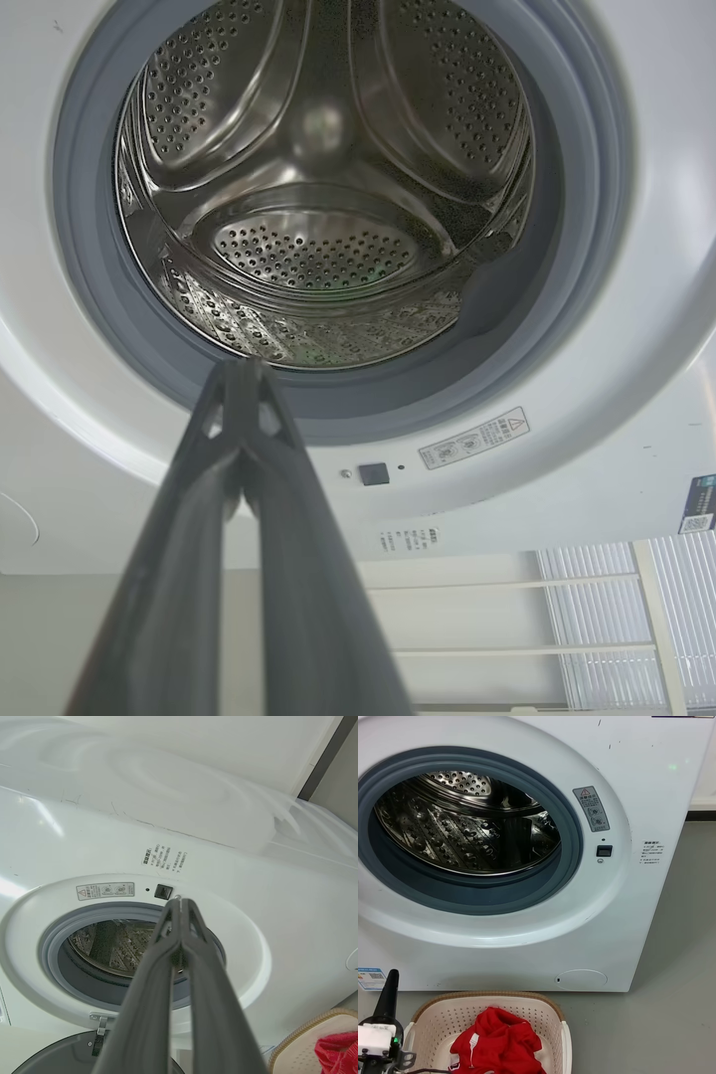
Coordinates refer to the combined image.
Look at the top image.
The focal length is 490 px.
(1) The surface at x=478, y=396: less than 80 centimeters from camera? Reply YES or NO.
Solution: YES
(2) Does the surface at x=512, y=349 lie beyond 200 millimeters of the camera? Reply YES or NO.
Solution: YES
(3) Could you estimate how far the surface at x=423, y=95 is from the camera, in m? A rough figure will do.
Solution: About 0.60 meters
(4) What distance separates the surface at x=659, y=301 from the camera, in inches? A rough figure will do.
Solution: About 13 inches
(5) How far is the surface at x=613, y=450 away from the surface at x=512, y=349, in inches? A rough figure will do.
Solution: About 4 inches
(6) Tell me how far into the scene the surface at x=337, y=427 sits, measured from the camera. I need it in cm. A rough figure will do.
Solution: About 39 centimeters
